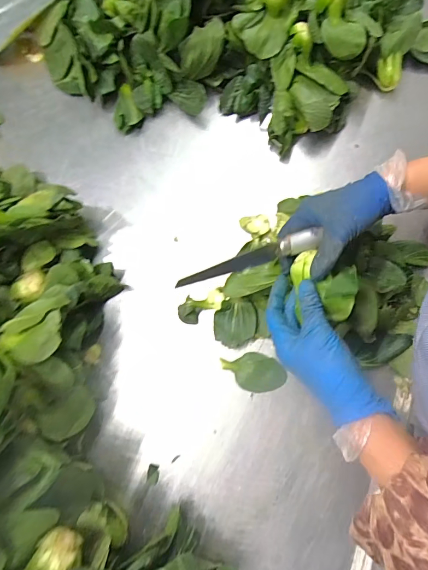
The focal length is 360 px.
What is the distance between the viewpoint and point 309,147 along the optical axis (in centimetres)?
49.5

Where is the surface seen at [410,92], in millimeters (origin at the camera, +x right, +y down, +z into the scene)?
(304, -299, 487)

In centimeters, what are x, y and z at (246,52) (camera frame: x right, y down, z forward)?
(4.8, -34.4, 47.8)

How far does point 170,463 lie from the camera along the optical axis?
449 mm

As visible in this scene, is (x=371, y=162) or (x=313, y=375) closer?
(x=313, y=375)

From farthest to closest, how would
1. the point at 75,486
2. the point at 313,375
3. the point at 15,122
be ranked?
the point at 15,122
the point at 75,486
the point at 313,375

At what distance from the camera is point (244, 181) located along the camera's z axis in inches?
19.63

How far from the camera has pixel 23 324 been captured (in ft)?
1.300

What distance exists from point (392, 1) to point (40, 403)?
0.715m

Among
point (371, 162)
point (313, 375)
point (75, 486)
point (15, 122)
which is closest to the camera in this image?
point (313, 375)

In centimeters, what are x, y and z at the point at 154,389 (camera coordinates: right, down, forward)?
(-6.8, 12.2, 47.3)

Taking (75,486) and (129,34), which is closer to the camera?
(75,486)

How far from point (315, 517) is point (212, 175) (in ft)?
1.402

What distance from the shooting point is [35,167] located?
535 millimetres

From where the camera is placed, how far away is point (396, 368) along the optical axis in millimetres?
426

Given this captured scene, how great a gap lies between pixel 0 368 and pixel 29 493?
0.116 meters

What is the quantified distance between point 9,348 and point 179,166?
0.988 ft

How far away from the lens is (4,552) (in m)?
0.335

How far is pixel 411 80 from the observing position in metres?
0.486

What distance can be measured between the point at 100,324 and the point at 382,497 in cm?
35.5

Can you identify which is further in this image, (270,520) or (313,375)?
(270,520)

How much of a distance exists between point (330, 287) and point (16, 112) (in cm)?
55.1

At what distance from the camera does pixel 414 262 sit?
436 millimetres
